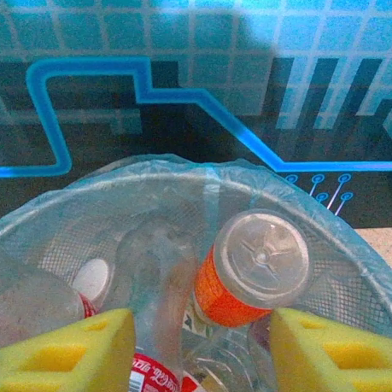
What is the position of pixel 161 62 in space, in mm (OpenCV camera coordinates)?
(-32, -123, 308)

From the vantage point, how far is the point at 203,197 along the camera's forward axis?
0.749ft

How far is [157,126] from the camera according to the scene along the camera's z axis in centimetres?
36.5

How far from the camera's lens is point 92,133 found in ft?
1.21

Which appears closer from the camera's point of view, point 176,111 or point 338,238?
point 338,238

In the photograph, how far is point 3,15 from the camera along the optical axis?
0.885 ft

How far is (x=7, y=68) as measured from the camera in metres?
0.30

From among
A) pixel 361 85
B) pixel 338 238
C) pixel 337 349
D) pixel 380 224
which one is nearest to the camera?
pixel 337 349

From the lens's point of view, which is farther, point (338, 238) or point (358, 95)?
point (358, 95)

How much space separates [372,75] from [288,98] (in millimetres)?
83

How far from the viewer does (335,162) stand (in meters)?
0.42

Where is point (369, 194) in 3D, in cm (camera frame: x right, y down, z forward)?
(25.0, -0.2, 47.9)

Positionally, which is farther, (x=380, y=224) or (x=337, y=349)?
(x=380, y=224)

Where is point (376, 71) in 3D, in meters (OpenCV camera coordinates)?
(0.177, -0.121, 0.326)

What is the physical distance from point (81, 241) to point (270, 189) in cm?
13.7

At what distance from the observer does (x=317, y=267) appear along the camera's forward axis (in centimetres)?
21.1

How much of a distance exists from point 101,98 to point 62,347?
0.991ft

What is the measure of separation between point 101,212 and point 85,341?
6.58 inches

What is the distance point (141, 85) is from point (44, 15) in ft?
0.32

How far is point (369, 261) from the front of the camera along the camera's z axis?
0.624 feet

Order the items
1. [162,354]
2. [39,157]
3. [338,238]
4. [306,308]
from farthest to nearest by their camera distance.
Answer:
[39,157] → [306,308] → [338,238] → [162,354]

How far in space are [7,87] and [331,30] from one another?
302 millimetres

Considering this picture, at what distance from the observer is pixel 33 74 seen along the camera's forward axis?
311 millimetres
